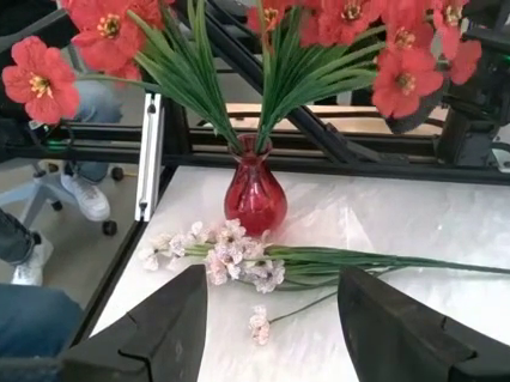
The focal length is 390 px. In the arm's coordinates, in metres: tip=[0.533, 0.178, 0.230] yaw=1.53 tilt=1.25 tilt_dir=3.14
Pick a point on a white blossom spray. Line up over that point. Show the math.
White blossom spray: at (232, 254)
Going straight down, the gripper lands: below the picture
Error right in the picture: about -0.033 m
Error up in the picture: about 0.174 m
Picture right, in the arm's axes = (cos(yaw), sin(yaw)) = (cos(1.53), sin(1.53)) = (0.041, 0.999)
Picture up, in the arm's axes = (-sin(yaw), cos(yaw)) = (-0.999, 0.041)
Move = error right * picture right + error up * picture up = -0.033 * (0.041, 0.999) + 0.174 * (-0.999, 0.041) = (-0.175, -0.026) m
New position = tip + move = (0.533, 0.178) + (-0.175, -0.026) = (0.358, 0.152) m
Distance to move = sqrt((-0.175)^2 + (-0.026)^2) = 0.177 m
Lined up to begin with (within 0.02 m)? 0.177 >= 0.02, so no
